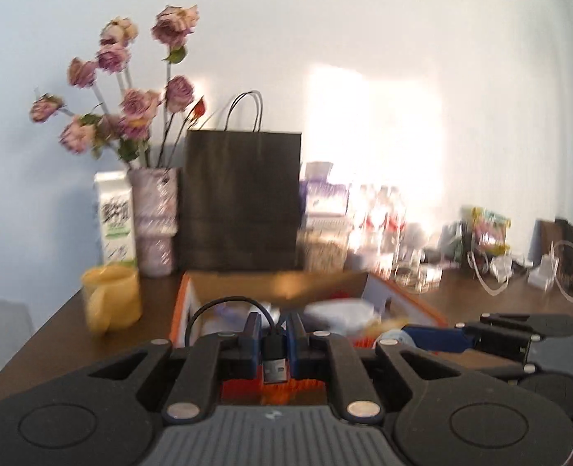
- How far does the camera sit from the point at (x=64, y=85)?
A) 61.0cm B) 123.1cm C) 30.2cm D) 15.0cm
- A) 61.0cm
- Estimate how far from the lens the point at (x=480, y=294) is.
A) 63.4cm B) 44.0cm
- A) 63.4cm
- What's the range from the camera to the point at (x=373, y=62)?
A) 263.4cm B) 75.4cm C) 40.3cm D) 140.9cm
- B) 75.4cm
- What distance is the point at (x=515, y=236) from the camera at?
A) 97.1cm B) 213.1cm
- A) 97.1cm
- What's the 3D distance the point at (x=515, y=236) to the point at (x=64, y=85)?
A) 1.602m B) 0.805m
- A) 1.602m
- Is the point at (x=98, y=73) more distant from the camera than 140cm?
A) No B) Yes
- A) No
